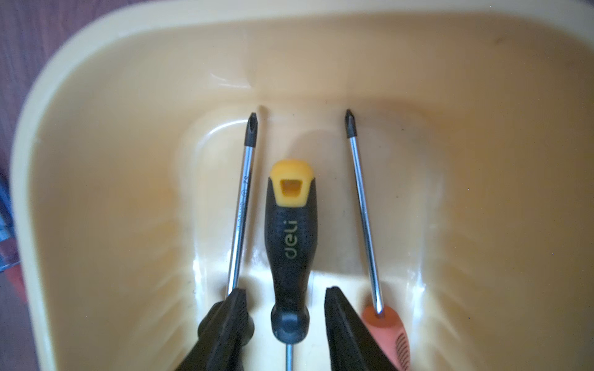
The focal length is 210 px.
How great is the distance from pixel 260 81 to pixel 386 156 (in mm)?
70

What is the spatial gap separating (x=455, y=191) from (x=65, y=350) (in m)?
0.162

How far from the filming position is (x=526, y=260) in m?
0.071

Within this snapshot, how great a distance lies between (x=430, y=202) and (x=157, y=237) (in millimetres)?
137

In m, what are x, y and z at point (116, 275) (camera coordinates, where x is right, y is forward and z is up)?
(-0.068, 0.083, -0.035)

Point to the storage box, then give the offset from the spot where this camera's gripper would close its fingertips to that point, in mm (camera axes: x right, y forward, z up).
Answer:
[96, 161], offset (-66, -24, 57)

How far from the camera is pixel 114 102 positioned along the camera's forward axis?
66 millimetres

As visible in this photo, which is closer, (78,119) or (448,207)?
(78,119)

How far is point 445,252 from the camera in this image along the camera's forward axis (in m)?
0.105

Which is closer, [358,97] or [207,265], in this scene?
[358,97]

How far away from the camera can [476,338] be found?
0.298 ft

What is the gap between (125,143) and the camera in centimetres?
7.8

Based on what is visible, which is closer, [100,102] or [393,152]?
[100,102]

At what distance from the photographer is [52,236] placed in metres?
0.063

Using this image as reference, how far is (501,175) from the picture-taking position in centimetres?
7.7

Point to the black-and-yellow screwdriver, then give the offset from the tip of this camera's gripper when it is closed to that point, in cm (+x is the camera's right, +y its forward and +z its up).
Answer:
(291, 231), offset (0.1, -0.8, 3.2)

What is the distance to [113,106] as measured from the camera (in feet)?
0.218

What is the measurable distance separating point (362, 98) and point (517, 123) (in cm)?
5.0

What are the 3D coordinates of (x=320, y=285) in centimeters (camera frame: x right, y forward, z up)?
(1.8, 11.8, -5.4)
